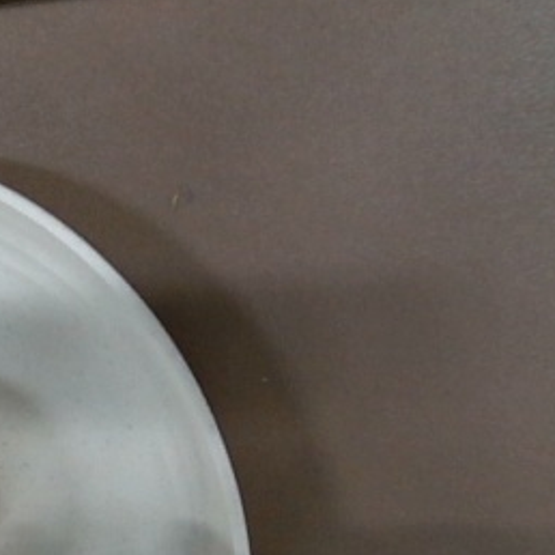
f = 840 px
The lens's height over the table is 19 cm.
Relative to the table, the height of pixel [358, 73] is 0 cm.
